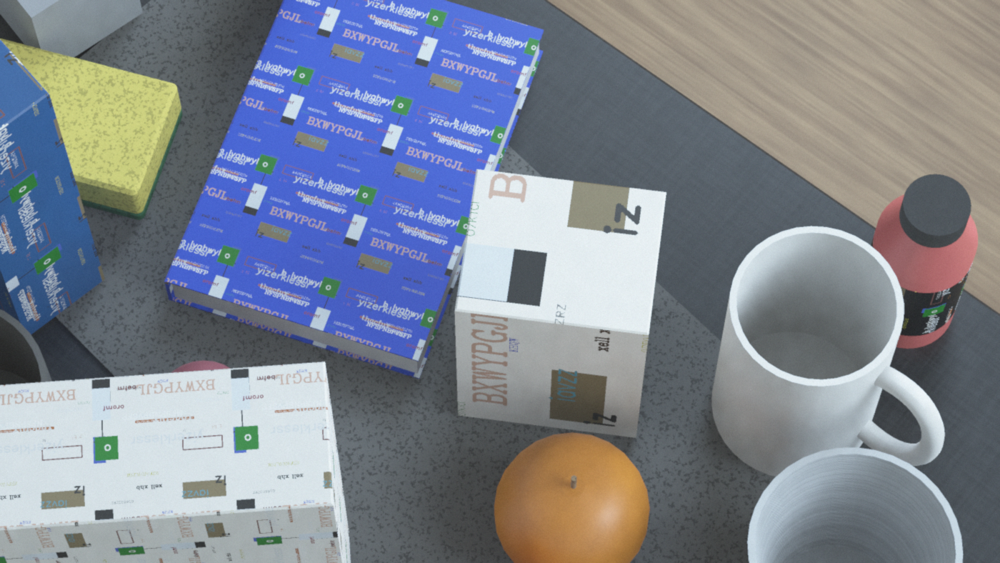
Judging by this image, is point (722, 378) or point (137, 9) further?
point (137, 9)

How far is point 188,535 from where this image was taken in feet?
3.739

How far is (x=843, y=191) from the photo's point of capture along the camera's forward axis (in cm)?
211.2

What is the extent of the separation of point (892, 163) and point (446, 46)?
778 mm

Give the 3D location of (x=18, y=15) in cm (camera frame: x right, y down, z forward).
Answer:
(-23.1, -12.8, 140.0)

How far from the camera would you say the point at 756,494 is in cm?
133.9

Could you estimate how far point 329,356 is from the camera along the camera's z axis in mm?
1367

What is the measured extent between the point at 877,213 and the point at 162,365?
861mm

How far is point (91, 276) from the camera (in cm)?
136.9

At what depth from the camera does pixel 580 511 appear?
4.164 feet

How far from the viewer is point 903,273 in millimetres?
1302

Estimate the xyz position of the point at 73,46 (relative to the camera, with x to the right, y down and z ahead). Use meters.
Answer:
(-0.208, -0.115, 1.423)

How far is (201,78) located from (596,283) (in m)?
0.278

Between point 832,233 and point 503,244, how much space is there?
144mm

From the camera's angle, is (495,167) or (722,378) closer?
(722,378)

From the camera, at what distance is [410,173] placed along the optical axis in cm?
138.1

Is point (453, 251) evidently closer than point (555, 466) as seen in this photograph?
No

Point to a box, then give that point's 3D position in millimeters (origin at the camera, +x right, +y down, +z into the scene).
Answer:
(556, 302), at (24, 9, 1243)
